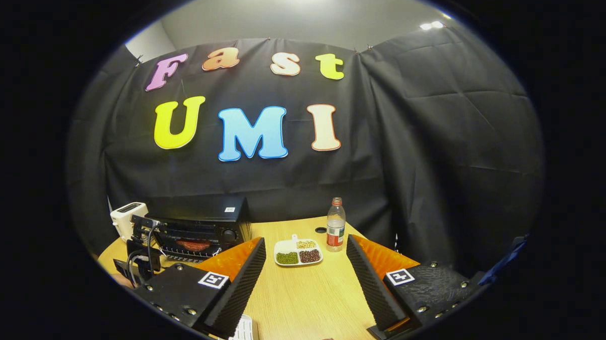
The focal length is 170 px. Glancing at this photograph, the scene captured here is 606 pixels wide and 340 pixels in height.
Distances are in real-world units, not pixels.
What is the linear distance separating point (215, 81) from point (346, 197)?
101.4cm

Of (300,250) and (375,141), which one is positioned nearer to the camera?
(300,250)

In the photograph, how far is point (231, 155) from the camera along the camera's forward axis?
699 mm

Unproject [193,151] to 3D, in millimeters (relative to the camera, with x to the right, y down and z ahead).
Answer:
(-535, -107, 654)

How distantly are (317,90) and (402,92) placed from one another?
1.617 ft

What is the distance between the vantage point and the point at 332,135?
2.628 feet

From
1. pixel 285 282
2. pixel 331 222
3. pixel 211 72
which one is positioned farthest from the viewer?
pixel 211 72

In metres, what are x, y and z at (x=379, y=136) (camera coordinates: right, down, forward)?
(0.454, -0.226, 0.864)

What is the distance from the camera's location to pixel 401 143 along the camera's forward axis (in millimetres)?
735

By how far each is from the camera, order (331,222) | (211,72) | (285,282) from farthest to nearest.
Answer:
1. (211,72)
2. (331,222)
3. (285,282)

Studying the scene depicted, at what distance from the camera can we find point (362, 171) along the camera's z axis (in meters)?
0.840

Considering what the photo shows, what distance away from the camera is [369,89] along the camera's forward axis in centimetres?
86.0

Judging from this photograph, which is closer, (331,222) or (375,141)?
(331,222)

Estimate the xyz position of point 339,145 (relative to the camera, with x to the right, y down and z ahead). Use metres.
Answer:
(0.191, -0.144, 0.814)

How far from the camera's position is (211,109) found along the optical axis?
657mm

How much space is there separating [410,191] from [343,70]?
3.024ft

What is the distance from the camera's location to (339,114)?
2.669ft

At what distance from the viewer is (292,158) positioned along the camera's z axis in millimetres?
761

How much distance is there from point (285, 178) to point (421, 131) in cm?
74.4

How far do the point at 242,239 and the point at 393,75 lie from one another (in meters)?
1.178

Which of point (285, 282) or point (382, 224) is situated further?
point (382, 224)

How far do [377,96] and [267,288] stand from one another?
1146 mm

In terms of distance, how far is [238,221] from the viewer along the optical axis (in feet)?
1.252
